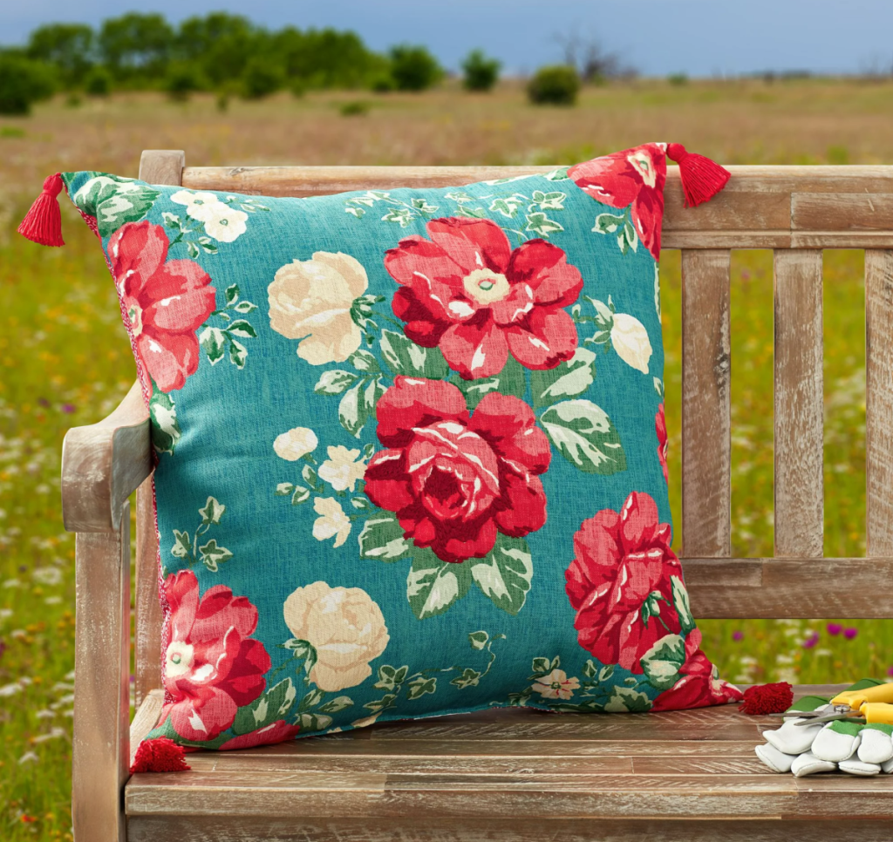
- The pillow corner tassel seen at (44, 215), length end to end?
A) 0.09 meters
B) 0.07 meters
- B) 0.07 meters
- What's the depth to the floral throw pillow?
A) 0.60 meters
B) 0.29 meters
C) 1.25 meters
D) 0.14 meters
- C) 1.25 meters
